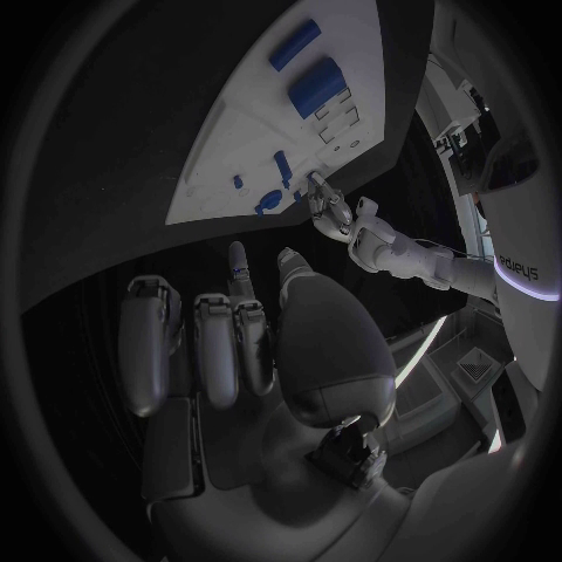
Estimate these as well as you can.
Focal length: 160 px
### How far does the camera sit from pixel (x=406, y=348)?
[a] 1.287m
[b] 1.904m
[b]

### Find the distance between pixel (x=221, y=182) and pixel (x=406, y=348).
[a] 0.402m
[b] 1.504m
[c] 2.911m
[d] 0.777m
[c]

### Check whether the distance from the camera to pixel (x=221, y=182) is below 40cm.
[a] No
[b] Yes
[b]

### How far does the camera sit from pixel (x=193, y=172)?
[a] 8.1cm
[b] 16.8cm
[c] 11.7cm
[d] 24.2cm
[b]

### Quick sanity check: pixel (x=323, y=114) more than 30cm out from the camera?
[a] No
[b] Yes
[a]

